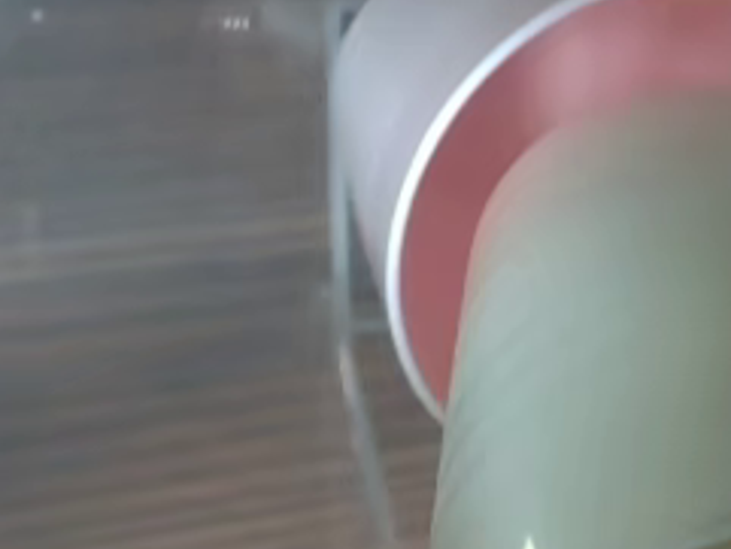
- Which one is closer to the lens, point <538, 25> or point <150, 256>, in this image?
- Point <538, 25>
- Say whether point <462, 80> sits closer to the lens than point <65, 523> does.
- Yes
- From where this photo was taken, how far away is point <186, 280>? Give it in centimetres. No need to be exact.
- Roughly 22 cm
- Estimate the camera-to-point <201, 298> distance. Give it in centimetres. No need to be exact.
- Roughly 22 cm
